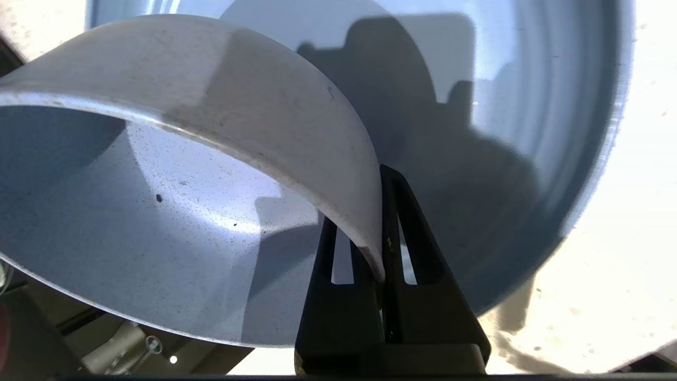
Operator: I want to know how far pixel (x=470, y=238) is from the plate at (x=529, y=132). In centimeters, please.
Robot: 4.9 cm
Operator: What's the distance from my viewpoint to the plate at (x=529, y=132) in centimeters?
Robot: 13.3 cm
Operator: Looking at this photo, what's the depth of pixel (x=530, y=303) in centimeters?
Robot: 14.5 cm
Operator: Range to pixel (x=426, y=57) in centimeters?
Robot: 14.1 cm
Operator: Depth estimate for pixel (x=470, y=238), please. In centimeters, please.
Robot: 15.0 cm
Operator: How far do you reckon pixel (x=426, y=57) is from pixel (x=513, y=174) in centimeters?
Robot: 5.9 cm
